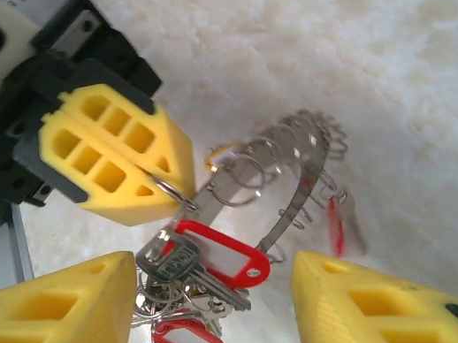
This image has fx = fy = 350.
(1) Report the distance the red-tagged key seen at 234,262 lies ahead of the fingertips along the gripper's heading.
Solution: 34 millimeters.
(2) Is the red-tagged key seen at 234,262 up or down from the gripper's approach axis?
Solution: Down.
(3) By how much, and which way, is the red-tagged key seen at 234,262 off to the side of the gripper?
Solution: 8 millimeters right.
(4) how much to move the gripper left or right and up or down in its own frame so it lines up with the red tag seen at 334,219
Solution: 99 millimeters right, 109 millimeters down.
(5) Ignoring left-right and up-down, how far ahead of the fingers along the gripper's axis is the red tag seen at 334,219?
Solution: 154 millimeters.
